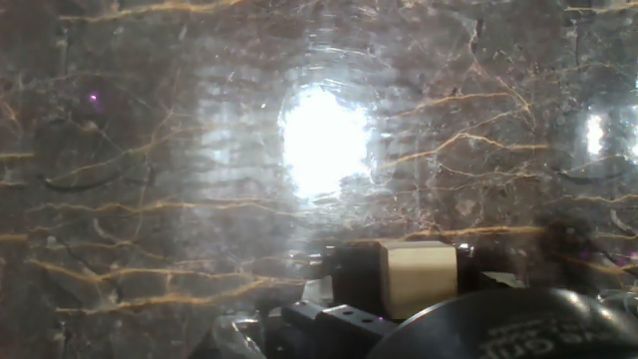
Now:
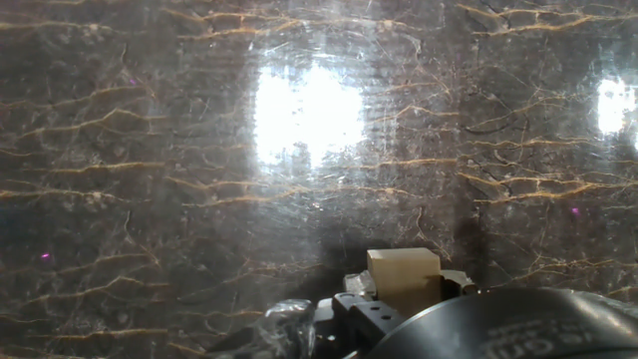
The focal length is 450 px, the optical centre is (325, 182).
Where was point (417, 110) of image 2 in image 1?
[473, 140]
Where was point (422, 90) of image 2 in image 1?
[481, 105]
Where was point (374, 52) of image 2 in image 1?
[396, 41]
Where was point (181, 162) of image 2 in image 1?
[58, 233]
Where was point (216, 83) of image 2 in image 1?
[122, 95]
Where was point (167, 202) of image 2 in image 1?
[32, 306]
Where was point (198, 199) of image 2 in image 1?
[86, 301]
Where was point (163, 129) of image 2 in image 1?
[29, 175]
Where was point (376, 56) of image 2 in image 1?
[400, 48]
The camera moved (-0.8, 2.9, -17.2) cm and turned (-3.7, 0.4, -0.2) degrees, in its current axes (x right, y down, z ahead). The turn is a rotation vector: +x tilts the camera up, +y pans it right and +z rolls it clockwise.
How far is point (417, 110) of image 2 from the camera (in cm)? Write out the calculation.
Match in image 1: (473, 140)
Lens distortion: small
Corrected for the turn = (473, 140) rotated by (3.7, -0.4, 0.2) degrees = (471, 111)
Shift in x = 471 - 417 = 54 px
Pixels from centre = 471 - 325 = 146 px
Depth = (focal length × move right - pixels from centre × move ahead) / shift = (450 × (-0.8) - 146 × (-17.2)) / 54 = (-360 - (-2511.2)) / 54 = 2151.2 / 54 = 39.8 cm
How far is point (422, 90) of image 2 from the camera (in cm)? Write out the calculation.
Match in image 1: (481, 105)
Lens distortion: small
Corrected for the turn = (481, 105) rotated by (3.7, -0.4, 0.2) degrees = (480, 75)
Shift in x = 480 - 422 = 58 px
Pixels from centre = 480 - 325 = 155 px
Depth = (focal length × move right - pixels from centre × move ahead) / shift = (450 × (-0.8) - 155 × (-17.2)) / 58 = (-360 - (-2666)) / 58 = 2306 / 58 = 39.8 cm
